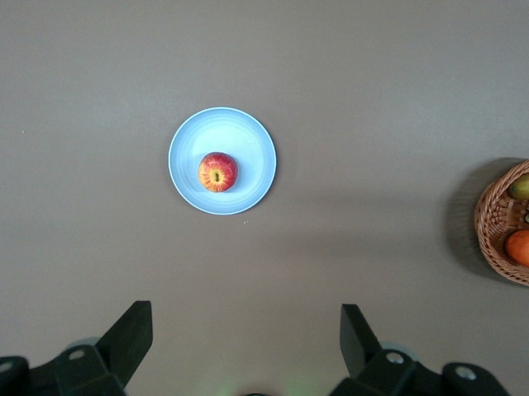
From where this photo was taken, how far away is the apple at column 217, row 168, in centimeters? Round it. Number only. 55
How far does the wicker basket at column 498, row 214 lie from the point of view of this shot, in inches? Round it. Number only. 25
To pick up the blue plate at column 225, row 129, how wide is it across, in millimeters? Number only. 198
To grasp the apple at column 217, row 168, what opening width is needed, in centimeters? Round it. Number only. 7
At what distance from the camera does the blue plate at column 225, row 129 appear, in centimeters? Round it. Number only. 60
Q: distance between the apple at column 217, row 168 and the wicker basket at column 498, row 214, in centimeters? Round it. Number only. 55
